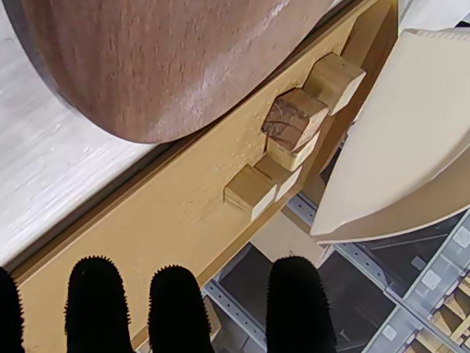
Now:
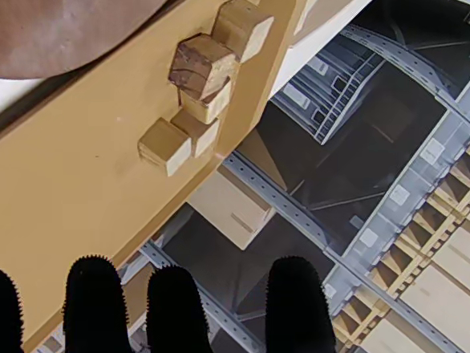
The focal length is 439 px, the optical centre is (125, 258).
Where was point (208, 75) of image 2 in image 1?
[304, 129]
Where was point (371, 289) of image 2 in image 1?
[434, 333]
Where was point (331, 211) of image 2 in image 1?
[391, 251]
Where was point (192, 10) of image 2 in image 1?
[294, 69]
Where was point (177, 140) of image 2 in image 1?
[264, 187]
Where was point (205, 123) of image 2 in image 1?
[290, 171]
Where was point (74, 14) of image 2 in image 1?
[211, 84]
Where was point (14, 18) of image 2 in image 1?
[169, 93]
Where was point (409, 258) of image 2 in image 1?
out of view
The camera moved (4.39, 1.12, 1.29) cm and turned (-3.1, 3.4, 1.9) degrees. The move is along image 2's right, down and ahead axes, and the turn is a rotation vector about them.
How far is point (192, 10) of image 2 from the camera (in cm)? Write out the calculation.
In image 1: (294, 69)
Lens distortion: small
With the camera's turn undone = (294, 69) rotated by (3.1, -3.4, -1.9) degrees = (262, 39)
Parallax in x = 262 - 192 = 70 px
Pixels from centre = 262 - 125 = 137 px
Depth = (focal length * move right - pixels from centre * move ahead) / parallax = (439 * 4.39 - 137 * 1.29) / 70 = (1927.21 - 176.73) / 70 = 1750.48 / 70 = 25.0 cm
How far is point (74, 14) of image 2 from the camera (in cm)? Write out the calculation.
In image 1: (211, 84)
Lens distortion: small
With the camera's turn undone = (211, 84) rotated by (3.1, -3.4, -1.9) degrees = (180, 55)
Parallax in x = 180 - 74 = 106 px
Pixels from centre = 180 - 125 = 55 px
Depth = (focal length * move right - pixels from centre * move ahead) / parallax = (439 * 4.39 - 55 * 1.29) / 106 = (1927.21 - 70.95) / 106 = 1856.26 / 106 = 17.5 cm
